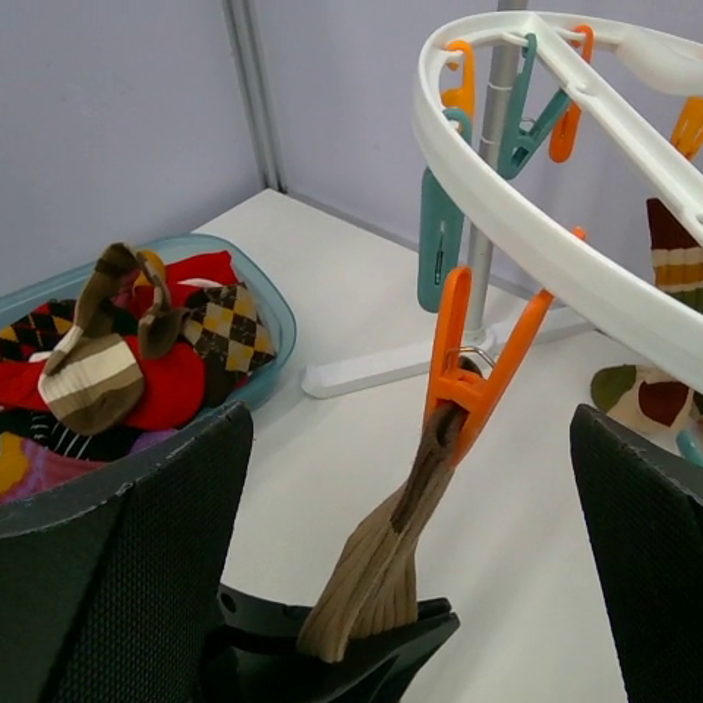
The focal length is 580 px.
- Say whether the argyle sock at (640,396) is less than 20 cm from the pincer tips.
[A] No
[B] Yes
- [A] No
